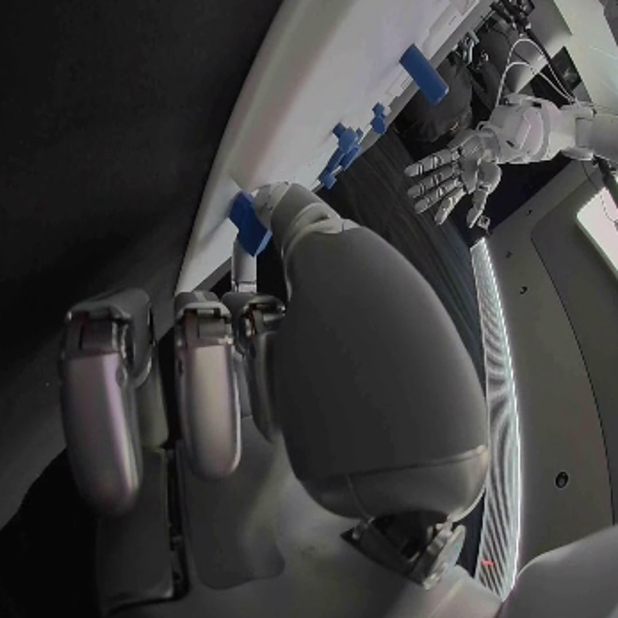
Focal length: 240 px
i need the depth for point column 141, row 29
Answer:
Maybe 0.030 metres.
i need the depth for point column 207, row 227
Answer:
Maybe 0.126 metres.
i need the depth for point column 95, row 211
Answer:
Maybe 0.055 metres.
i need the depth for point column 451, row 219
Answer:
Maybe 2.521 metres.
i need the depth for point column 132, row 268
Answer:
Maybe 0.098 metres.
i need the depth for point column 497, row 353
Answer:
Maybe 1.691 metres.
